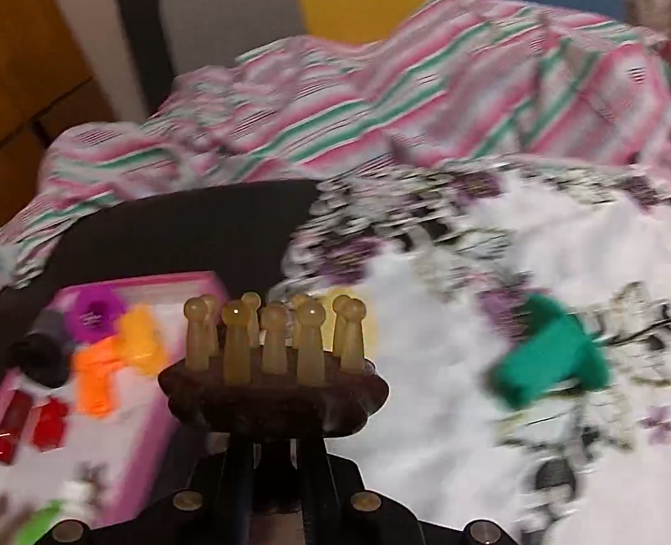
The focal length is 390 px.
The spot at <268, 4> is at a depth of 29 inches.
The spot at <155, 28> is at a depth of 34 inches.
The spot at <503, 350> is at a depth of 9 inches.
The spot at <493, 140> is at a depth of 20 inches.
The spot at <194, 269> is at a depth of 14 inches.
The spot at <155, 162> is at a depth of 22 inches.
